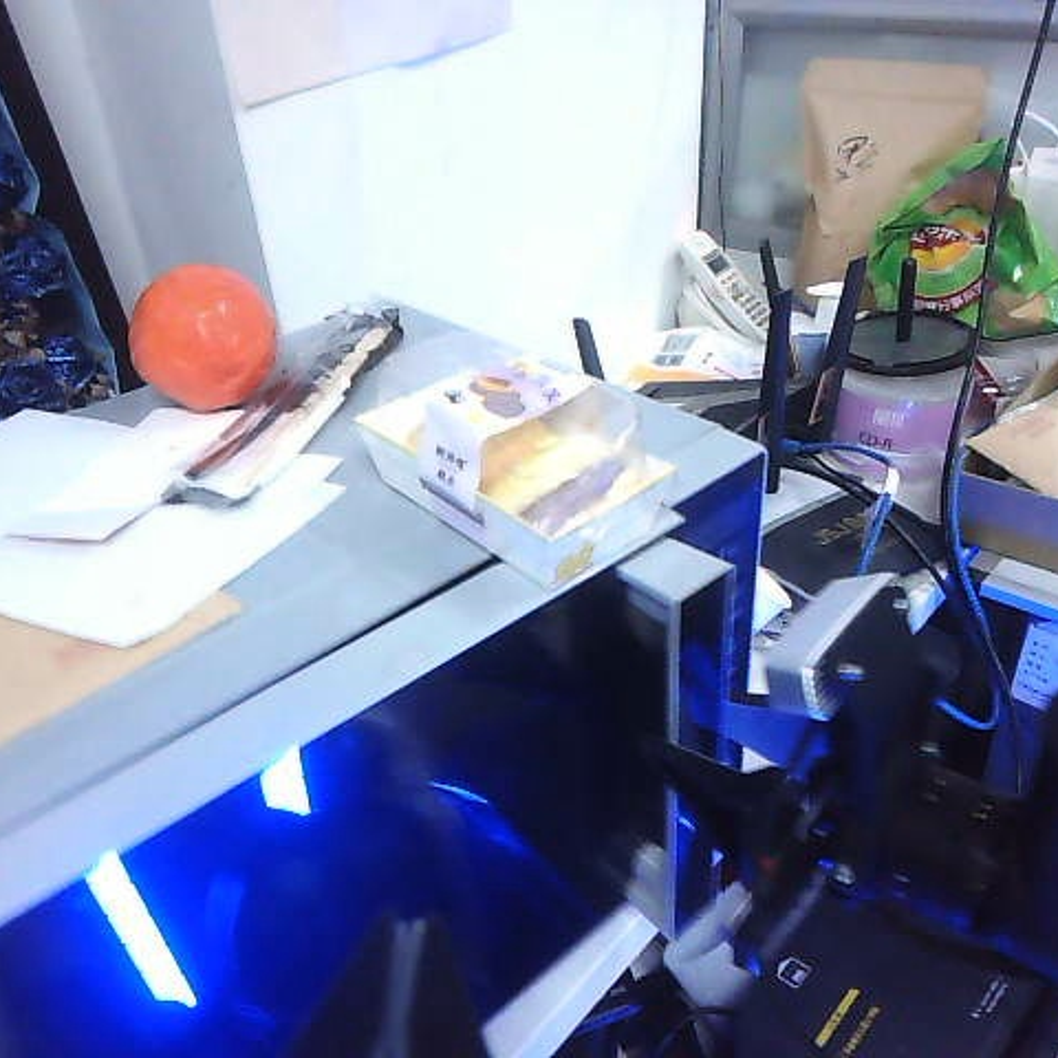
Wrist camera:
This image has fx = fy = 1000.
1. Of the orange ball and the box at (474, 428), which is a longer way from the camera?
orange ball
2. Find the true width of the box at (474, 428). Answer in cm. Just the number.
9.7
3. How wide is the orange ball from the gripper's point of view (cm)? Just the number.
7.4
